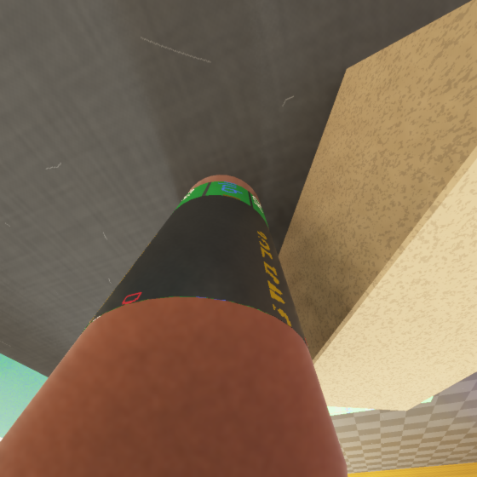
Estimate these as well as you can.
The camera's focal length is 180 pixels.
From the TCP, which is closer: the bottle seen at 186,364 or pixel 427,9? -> the bottle seen at 186,364
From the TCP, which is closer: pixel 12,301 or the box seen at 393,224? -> the box seen at 393,224
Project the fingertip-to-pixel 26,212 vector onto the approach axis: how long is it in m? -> approx. 0.027m
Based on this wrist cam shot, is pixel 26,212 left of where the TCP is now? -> yep
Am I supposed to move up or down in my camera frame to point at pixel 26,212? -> up
